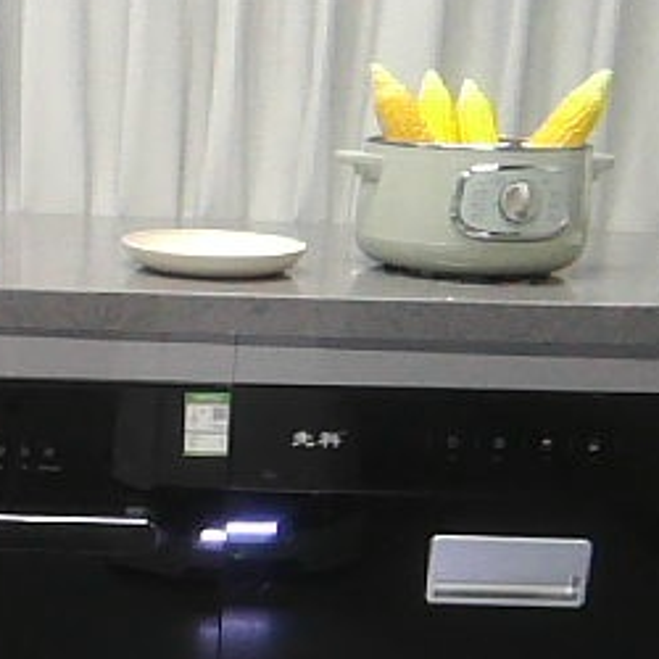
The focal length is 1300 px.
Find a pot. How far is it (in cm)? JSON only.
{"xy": [444, 209], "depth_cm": 130.9}
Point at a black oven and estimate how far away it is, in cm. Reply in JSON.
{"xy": [478, 618], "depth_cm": 134.7}
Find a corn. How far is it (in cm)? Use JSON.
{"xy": [573, 122], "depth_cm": 134.7}
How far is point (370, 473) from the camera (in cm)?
129.5
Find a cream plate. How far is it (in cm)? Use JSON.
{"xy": [191, 254], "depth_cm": 128.1}
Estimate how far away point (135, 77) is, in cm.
176.1
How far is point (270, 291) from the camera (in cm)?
126.7
